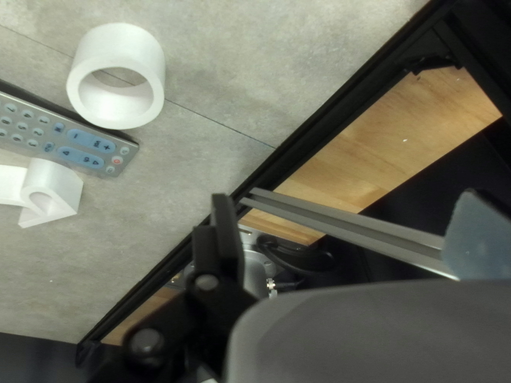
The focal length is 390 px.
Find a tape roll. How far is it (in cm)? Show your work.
Location: (117, 54)
Edges: (113, 129), (118, 22)
Apparent span = √((118 − 113)² + (129 − 22)²) = 107 px
Physical span ≈ 7.3 cm
Distance from the camera = focal length × physical span / apparent span = 390 × 7.3 / 107 = 26.6 cm
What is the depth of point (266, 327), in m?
0.079
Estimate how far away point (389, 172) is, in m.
0.403
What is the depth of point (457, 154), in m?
0.376
